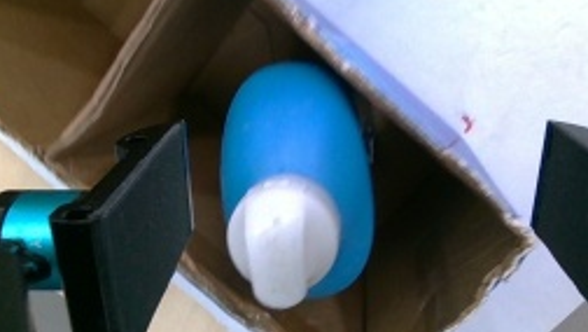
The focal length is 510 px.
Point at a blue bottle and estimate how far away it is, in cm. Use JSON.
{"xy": [299, 169], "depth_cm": 15.3}
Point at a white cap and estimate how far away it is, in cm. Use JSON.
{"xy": [283, 239], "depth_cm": 13.5}
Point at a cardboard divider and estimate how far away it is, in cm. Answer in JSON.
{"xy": [141, 61], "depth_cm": 18.7}
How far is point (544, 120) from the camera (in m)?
0.324
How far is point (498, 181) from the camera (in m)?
0.336
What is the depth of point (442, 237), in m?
0.241
